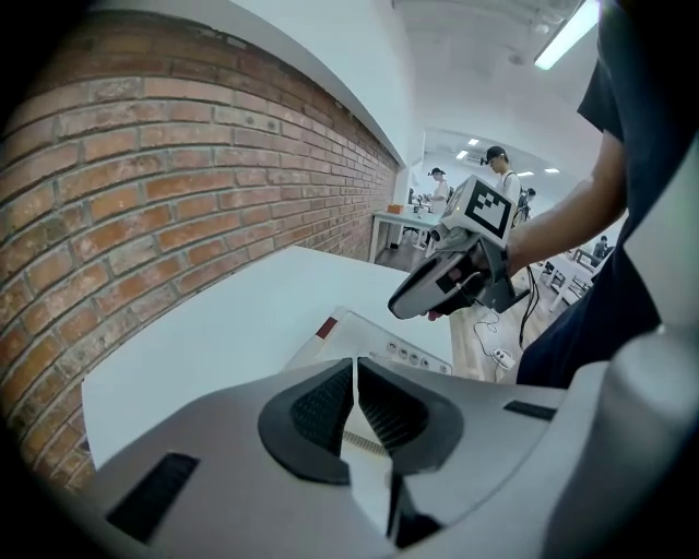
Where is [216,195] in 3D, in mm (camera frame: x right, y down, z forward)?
(-354, -212, 334)

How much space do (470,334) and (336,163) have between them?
5.353 ft

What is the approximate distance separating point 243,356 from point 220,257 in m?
0.305

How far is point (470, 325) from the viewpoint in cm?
129.5

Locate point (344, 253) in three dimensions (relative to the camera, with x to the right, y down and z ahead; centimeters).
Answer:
(-5.7, -17.6, 125.7)

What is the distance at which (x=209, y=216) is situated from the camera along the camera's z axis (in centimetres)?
33.3

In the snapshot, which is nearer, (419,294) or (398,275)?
(419,294)

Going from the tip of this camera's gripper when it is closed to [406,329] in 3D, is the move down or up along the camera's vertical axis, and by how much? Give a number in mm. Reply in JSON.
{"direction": "down", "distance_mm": 55}

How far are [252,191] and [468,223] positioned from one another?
1.821ft

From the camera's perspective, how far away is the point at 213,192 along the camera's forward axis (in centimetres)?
32.3

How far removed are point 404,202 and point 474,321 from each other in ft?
6.778

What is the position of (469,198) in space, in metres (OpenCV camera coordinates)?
(0.124, -0.084, 0.144)

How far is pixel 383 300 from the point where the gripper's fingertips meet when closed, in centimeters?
31.3

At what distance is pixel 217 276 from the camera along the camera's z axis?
398 millimetres

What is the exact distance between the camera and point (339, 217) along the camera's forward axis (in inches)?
39.81

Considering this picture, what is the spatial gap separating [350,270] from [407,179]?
8.326ft

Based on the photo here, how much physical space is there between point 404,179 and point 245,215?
262.9 centimetres

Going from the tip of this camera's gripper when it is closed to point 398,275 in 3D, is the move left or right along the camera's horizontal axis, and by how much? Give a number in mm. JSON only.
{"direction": "right", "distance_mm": 141}

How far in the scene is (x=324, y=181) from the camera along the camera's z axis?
30.14 inches

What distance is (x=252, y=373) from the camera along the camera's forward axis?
0.224m

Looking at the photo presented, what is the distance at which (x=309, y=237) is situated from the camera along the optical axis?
0.783 m

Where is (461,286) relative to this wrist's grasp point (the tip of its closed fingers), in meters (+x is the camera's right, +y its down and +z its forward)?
(0.111, -0.043, 0.050)

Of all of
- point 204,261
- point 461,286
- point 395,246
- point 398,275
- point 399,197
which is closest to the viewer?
point 461,286

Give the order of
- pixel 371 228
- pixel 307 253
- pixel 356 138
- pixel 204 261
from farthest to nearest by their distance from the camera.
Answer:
pixel 371 228 > pixel 356 138 > pixel 307 253 > pixel 204 261

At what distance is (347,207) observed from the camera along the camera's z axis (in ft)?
3.583

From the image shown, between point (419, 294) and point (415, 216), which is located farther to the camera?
point (415, 216)

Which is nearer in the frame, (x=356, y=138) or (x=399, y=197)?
(x=356, y=138)
